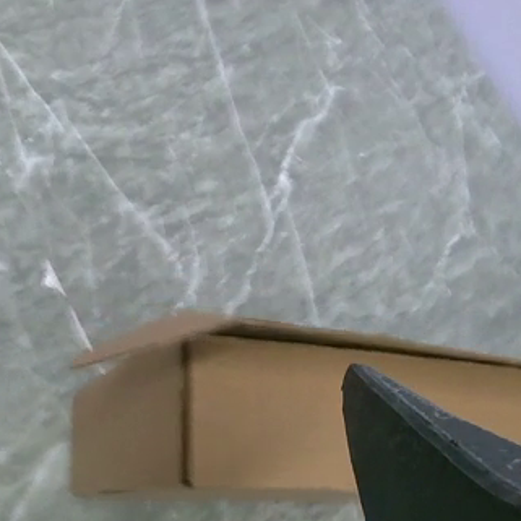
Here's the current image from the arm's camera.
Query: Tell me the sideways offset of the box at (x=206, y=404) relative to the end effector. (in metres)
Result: Right: 0.013 m.
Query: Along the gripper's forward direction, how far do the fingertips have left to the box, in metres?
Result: 0.044 m.
